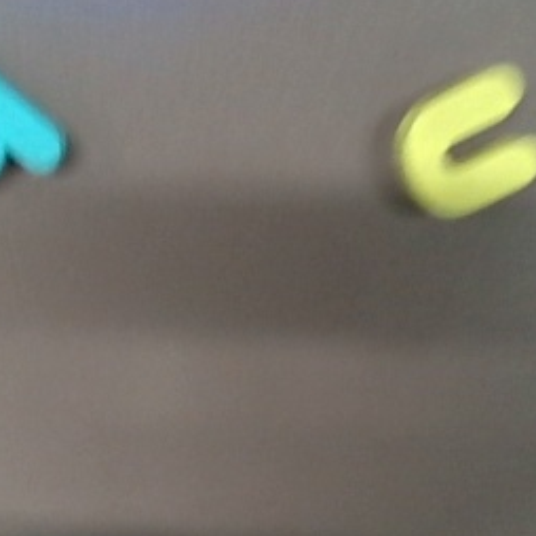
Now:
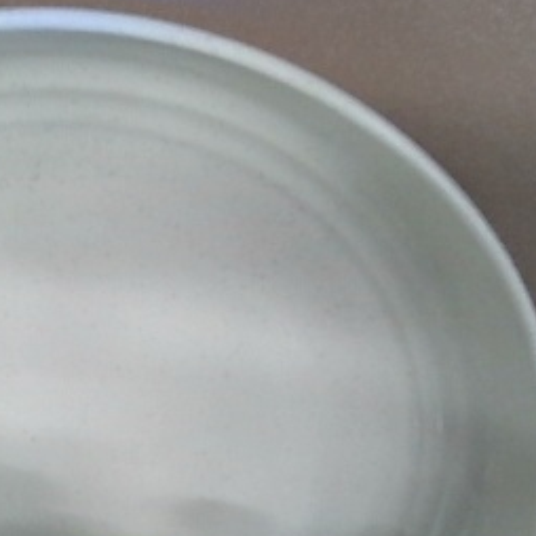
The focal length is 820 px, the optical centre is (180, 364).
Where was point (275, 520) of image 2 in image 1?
out of view
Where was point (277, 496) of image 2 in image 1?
out of view
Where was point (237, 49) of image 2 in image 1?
out of view
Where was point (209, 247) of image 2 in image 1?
out of view
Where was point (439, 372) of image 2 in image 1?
out of view
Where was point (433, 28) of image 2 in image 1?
out of view
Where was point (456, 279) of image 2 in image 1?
out of view
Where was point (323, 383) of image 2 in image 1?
out of view
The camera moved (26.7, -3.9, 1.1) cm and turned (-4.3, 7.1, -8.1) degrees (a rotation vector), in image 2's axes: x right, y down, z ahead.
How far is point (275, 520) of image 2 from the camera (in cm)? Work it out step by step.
Same point in image 1: out of view, so can't triangulate
Depth ≈ 18.8 cm
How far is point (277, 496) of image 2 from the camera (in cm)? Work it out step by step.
Same point in image 1: out of view, so can't triangulate
Depth ≈ 18.6 cm
